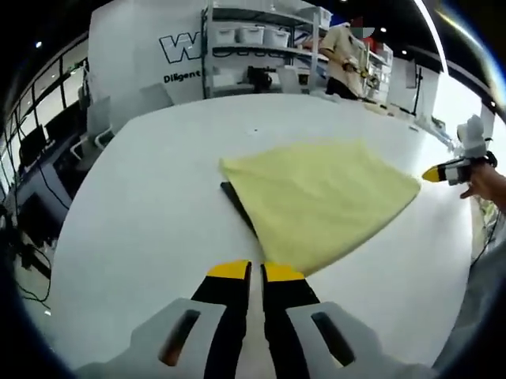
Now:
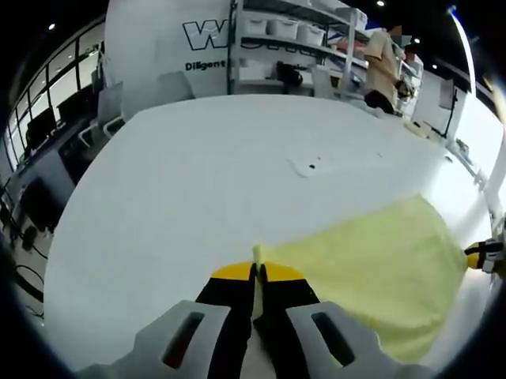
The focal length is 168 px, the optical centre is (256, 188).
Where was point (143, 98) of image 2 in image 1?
[127, 111]
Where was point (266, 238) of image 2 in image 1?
[223, 160]
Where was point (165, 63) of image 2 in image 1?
[145, 77]
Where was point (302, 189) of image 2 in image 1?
[248, 140]
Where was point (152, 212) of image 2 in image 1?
[157, 161]
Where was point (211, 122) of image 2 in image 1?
[191, 117]
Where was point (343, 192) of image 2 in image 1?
[277, 140]
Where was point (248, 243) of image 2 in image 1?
[213, 162]
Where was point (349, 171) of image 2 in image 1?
[285, 131]
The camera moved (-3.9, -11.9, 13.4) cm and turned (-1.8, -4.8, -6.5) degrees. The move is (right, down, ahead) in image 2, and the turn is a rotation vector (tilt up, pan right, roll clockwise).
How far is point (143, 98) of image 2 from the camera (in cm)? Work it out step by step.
Match in image 1: (127, 111)
Lens distortion: too large to triangulate
Estimated depth ≈ 154.2 cm
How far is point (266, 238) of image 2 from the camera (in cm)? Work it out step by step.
Match in image 1: (223, 160)
Lens distortion: small
With the camera's turn undone = (223, 160) rotated by (1.8, 4.8, 6.5) degrees = (241, 152)
Shift in y = 152 − 238 = -86 px
Pixels from centre = 152 − 188 = -36 px
Depth = (focal length × move down − pixels from centre × move ahead) ÷ shift = (168 × (-11.9) − (-36) × 13.4) ÷ (-86) = (-1999.2 − (-482.4)) ÷ (-86) = -1516.8 ÷ (-86) = 17.6 cm
